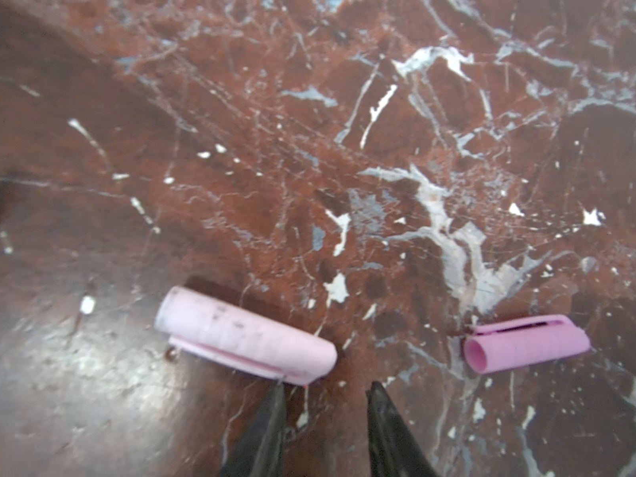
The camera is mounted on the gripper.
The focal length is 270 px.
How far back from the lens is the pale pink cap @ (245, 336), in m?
It's 0.085 m away.
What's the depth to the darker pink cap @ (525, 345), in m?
0.111 m.
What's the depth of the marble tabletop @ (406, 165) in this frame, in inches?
About 4.6 in.
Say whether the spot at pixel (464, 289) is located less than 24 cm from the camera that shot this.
yes
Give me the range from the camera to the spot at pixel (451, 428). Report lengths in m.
Depth: 0.113 m.
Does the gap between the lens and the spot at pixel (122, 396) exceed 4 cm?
yes
